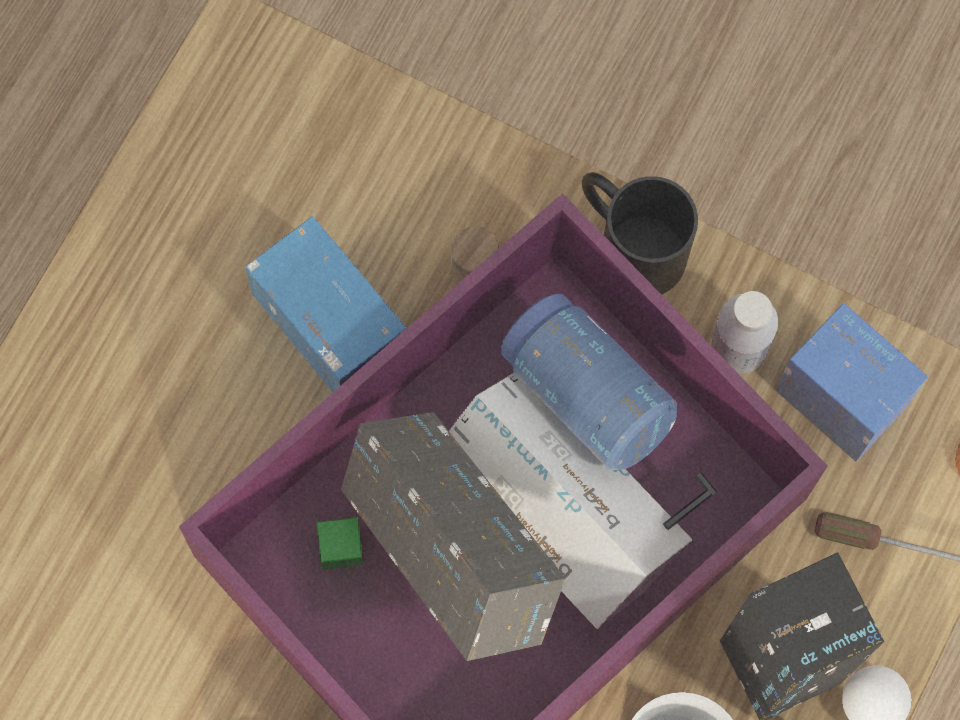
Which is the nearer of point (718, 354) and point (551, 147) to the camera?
point (718, 354)

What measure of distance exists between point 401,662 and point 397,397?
0.718 feet

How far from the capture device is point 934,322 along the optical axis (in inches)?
113.46

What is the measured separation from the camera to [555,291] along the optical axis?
2.104 m

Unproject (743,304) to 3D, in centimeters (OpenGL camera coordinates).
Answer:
(20.8, 4.4, -199.3)

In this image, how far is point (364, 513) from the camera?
195.4 centimetres

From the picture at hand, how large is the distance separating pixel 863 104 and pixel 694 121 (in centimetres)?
19.9

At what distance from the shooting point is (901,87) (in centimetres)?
295.8

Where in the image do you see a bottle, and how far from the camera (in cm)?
[745,331], 200.2 cm

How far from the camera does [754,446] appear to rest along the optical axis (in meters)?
2.036

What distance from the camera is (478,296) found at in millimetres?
2021

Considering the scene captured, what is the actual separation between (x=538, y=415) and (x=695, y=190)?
3.210 ft

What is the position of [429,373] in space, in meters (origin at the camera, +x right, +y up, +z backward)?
(-0.042, -0.011, -2.084)

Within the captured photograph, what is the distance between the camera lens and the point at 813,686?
6.259 ft

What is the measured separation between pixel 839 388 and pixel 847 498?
0.388 feet

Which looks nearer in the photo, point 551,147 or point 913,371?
point 913,371

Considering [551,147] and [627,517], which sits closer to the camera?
[627,517]

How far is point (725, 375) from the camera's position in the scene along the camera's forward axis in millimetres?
1965
